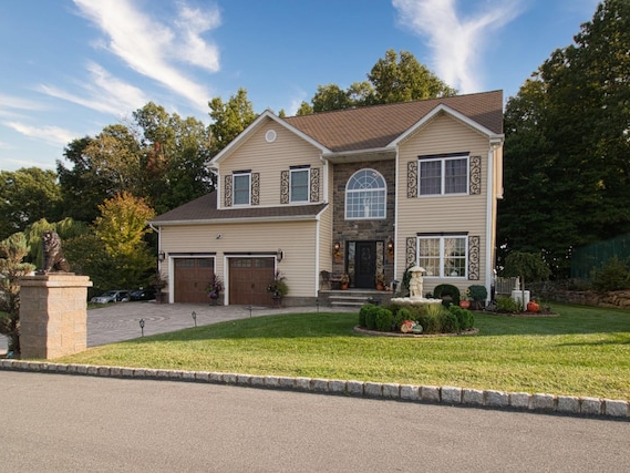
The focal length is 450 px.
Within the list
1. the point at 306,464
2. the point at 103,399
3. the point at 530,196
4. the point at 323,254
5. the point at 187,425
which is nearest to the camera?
the point at 306,464

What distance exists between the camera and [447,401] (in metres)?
5.68

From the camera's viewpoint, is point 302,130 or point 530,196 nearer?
point 302,130

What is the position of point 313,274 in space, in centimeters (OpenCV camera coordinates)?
(-5, 149, 1794)

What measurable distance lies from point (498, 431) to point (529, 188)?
75.6 ft

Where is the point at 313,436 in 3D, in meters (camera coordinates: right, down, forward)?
(-0.01, 2.04, 4.61)

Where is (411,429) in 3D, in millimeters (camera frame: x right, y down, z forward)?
(1023, 2046, 4799)

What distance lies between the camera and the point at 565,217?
80.1 feet

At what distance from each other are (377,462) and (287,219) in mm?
14422

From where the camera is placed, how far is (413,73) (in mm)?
32977

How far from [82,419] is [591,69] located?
91.4 feet

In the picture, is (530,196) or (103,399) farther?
(530,196)

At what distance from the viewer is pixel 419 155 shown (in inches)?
677

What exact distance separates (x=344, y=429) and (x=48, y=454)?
2.89m

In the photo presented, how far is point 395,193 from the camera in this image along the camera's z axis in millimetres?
17832

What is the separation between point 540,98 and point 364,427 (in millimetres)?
29545

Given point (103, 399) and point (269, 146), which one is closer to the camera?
point (103, 399)

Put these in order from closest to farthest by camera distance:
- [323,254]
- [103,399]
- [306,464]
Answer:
[306,464]
[103,399]
[323,254]

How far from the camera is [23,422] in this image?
517 centimetres

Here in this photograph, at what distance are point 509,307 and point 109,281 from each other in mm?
20484

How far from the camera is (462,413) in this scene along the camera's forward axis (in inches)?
208

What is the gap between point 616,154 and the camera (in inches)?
988

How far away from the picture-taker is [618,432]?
4.65 meters
